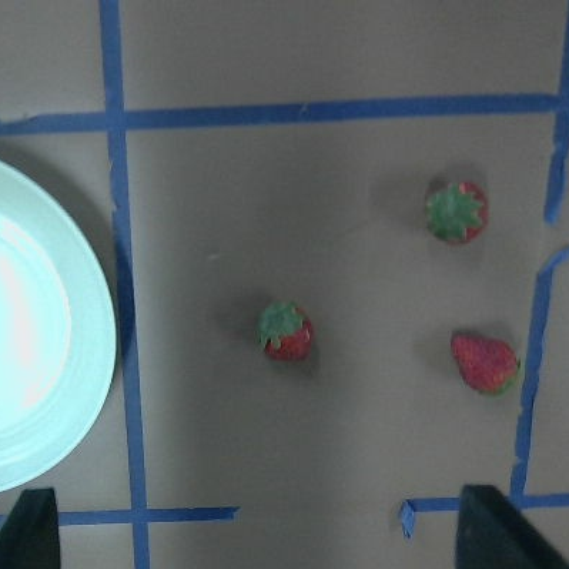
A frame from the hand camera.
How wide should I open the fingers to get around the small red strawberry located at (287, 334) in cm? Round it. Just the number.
3
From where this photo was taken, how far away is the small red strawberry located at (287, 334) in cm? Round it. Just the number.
37
